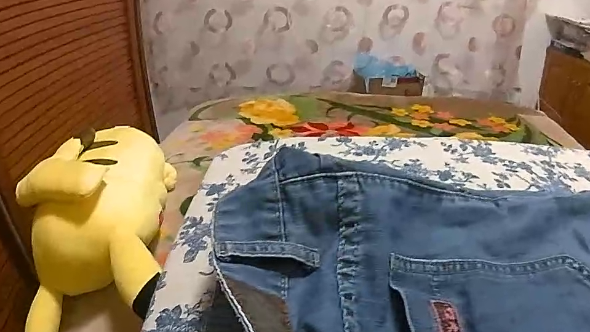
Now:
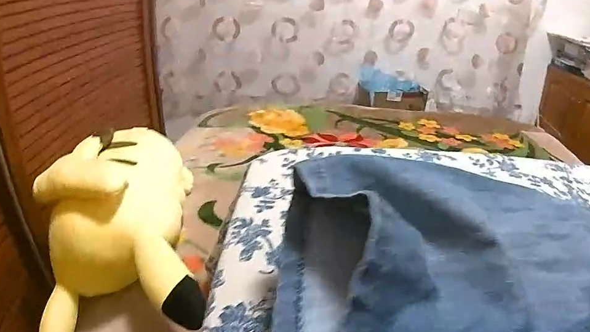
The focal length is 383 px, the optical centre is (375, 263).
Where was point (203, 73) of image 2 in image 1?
[198, 66]
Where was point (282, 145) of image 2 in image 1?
[270, 135]
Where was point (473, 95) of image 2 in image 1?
[471, 78]
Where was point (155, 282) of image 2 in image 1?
[128, 281]
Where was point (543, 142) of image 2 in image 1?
[541, 125]
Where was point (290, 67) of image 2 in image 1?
[284, 56]
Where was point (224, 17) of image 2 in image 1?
[216, 9]
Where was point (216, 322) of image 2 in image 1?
[152, 325]
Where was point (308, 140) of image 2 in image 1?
[298, 129]
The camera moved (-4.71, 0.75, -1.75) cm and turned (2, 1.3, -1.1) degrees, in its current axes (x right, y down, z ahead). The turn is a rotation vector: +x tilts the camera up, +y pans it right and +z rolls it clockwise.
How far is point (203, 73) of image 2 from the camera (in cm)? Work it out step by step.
Match in image 1: (198, 66)
Lens distortion: too large to triangulate
Estimated depth: about 176.1 cm
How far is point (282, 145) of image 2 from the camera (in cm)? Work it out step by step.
Match in image 1: (270, 135)
Lens distortion: too large to triangulate
Estimated depth: about 110.1 cm
